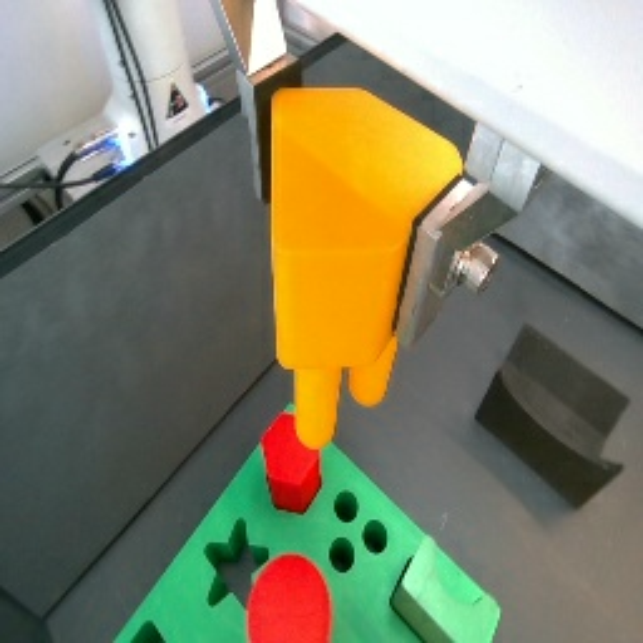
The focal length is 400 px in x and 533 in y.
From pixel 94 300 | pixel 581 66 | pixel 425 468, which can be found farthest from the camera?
pixel 425 468

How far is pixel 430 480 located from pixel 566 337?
0.246 meters

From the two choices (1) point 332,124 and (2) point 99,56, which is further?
(2) point 99,56

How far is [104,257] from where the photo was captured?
38.0 centimetres

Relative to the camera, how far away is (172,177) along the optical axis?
0.417m

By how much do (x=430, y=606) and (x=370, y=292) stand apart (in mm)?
233

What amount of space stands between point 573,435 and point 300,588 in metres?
0.357

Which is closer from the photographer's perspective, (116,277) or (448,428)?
(116,277)

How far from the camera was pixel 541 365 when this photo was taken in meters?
0.461

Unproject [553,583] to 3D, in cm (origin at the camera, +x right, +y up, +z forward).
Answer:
(22.7, -18.5, 36.9)

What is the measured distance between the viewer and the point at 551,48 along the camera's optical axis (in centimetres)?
6.3

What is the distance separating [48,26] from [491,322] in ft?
2.652

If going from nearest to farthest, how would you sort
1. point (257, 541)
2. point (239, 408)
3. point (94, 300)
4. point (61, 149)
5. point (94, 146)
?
1. point (257, 541)
2. point (94, 300)
3. point (239, 408)
4. point (94, 146)
5. point (61, 149)

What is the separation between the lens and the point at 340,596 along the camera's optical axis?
1.054ft

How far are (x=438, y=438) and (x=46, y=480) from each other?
39.2 cm

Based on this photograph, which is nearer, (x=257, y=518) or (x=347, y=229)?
(x=347, y=229)

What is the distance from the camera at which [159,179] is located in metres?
0.410

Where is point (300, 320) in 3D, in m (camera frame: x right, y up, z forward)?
(-0.004, 0.001, 0.117)

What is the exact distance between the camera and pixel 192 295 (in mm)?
429

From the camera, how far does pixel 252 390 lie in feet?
1.545

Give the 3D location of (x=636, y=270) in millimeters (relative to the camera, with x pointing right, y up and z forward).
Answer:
(415, 52, 501)

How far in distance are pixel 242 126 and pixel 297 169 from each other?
14.79 inches

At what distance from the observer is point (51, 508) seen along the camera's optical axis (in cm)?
35.5
